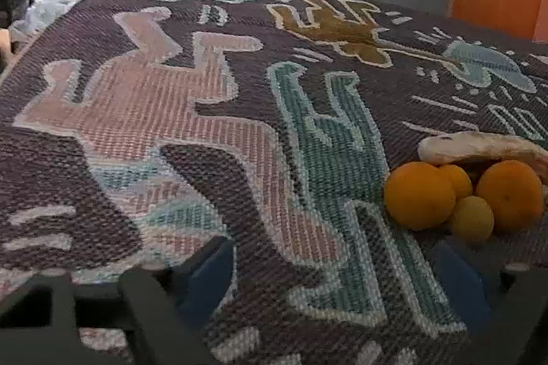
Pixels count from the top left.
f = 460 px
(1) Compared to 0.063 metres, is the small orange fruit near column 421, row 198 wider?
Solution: No.
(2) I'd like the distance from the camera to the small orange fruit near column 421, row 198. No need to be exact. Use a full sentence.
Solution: The depth at the small orange fruit near column 421, row 198 is 0.23 metres.
